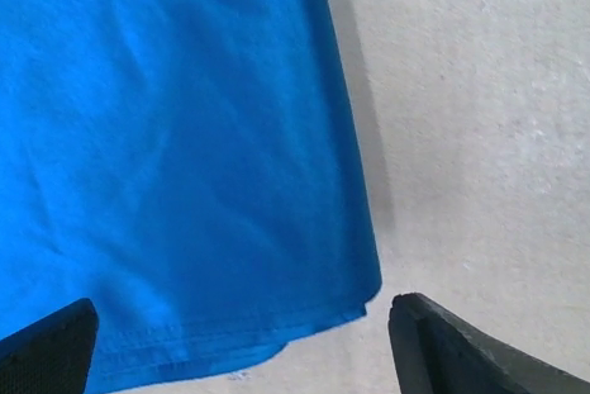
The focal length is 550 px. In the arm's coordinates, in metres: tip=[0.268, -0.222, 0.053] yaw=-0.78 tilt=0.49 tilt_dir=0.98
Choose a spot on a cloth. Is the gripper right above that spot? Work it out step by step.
Cloth: pixel (46, 127)
Going straight down, the gripper lands at: (264, 263)
Gap right in the image ~ -0.071 m
Gap up in the image ~ 0.041 m
Image right, in the arm's axes = (cos(yaw), sin(yaw)) = (cos(-0.78), sin(-0.78)) = (0.711, -0.703)
Image up, in the arm's axes = (-sin(yaw), cos(yaw)) = (0.703, 0.711)
Move = gap right * image right + gap up * image up = -0.071 * (0.711, -0.703) + 0.041 * (0.703, 0.711) = (-0.022, 0.079) m
Target = tip + move = (0.268, -0.222) + (-0.022, 0.079) = (0.246, -0.143) m
Length of the move = sqrt((-0.022)**2 + 0.079**2) = 0.082 m
Lined up (within 0.02 m)? 0.082 >= 0.02, so no
